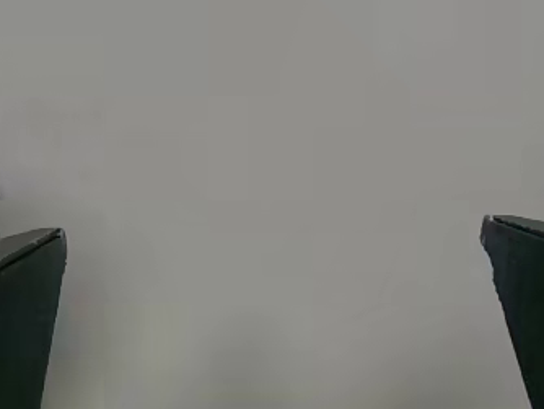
<question>How far does pixel (x=531, y=246) sit from pixel (x=505, y=255)? Report lengths in mm. A rough figure will do. Just the number.</question>
<answer>7</answer>
<question>what is distance of pixel (x=52, y=289) to the camera
Report lengths in mm. A rough figure will do. Just the number.</question>
<answer>97</answer>
<question>Can you estimate how far pixel (x=512, y=250) is from pixel (x=17, y=290)? Report lengths in mm. A rough figure will do. Just the number.</question>
<answer>71</answer>
<question>Checking: how far is pixel (x=512, y=250) from my camera right now? Report lengths in mm. A rough figure will do. Just the number.</question>
<answer>99</answer>
<question>In this photo, does pixel (x=505, y=255) lie less than 200 mm from the point the shot was taken from?</question>
<answer>Yes.</answer>
<question>I'd like the distance from the camera to pixel (x=17, y=290). Report lengths in mm. A rough figure will do. Just the number.</question>
<answer>79</answer>
<question>camera to pixel (x=531, y=246) distance pls
Report lengths in mm. A rough figure will do. Just the number.</question>
<answer>94</answer>
